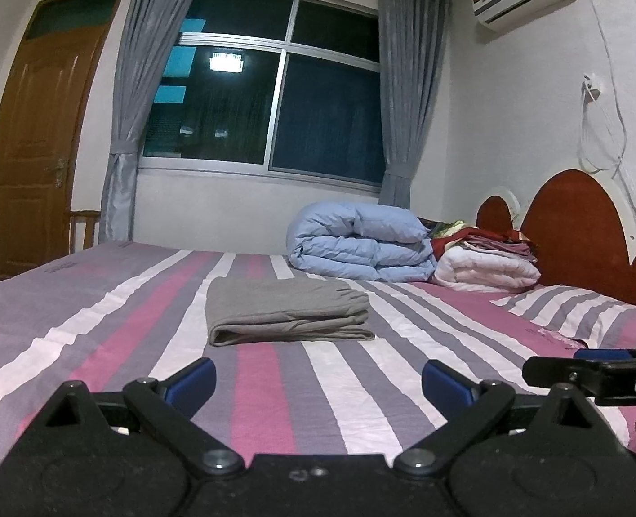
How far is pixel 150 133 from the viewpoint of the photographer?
5.893 ft

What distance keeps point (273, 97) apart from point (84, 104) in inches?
48.80

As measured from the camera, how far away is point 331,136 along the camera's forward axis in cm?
209.3

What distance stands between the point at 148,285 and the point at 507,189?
1726 mm

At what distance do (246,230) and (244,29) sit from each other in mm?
1405

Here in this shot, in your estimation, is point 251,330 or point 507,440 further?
point 251,330

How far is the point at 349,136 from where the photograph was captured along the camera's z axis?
2124 mm

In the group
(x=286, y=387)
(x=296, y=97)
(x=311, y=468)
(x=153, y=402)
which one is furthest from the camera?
(x=296, y=97)

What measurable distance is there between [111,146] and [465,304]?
6.319ft

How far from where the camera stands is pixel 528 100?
1.392 metres

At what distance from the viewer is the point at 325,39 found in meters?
1.984

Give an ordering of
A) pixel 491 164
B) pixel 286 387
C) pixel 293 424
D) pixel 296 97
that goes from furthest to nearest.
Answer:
pixel 296 97
pixel 491 164
pixel 286 387
pixel 293 424

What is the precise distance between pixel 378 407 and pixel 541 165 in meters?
1.566

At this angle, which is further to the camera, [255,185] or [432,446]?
[255,185]

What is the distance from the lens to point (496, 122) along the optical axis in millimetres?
1667

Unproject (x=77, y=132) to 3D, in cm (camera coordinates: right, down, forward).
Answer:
(-147.4, -81.1, 154.7)

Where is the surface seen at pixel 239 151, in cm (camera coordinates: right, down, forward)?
(-48.3, -67.1, 195.6)

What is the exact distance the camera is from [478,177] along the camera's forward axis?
1.851 m

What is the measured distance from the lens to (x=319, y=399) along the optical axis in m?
0.341

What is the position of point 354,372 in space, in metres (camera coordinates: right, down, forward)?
(0.050, 0.153, 0.428)

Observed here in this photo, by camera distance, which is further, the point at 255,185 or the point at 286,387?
the point at 255,185

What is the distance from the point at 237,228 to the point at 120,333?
5.054ft

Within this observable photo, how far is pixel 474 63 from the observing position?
6.027ft
